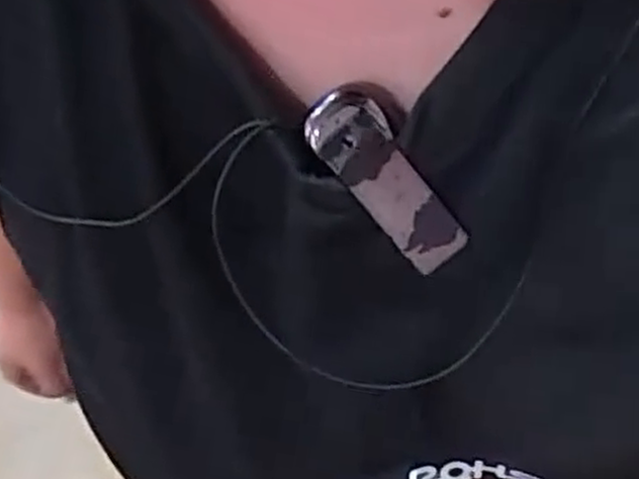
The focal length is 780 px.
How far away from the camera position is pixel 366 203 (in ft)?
0.690

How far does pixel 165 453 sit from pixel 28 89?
16.6cm

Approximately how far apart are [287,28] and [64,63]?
77 mm

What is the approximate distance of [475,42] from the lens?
0.191 meters

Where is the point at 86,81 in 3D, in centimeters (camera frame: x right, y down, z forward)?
(-7.2, -4.9, 25.2)

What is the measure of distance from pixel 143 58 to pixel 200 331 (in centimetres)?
10.1

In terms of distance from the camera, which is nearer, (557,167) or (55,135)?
(557,167)

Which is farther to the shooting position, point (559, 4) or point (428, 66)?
point (428, 66)

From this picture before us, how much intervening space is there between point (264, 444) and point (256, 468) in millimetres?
19

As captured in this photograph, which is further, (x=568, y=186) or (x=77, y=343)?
(x=77, y=343)

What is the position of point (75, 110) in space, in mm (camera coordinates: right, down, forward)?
(-78, -41, 260)

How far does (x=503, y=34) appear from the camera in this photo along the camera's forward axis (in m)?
0.187

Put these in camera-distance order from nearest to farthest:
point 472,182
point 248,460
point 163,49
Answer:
point 472,182, point 163,49, point 248,460

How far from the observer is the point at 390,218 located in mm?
210

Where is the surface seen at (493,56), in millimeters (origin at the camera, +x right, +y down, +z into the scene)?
(43, -45, 190)

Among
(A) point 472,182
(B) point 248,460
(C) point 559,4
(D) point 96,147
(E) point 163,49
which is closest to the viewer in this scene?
(C) point 559,4

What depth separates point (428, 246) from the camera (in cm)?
21.0

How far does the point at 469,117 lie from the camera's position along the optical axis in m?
0.196

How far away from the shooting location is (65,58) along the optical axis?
0.824 ft

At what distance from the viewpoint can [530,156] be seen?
19.2cm

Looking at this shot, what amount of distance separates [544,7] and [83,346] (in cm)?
23.7

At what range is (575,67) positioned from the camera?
0.180m
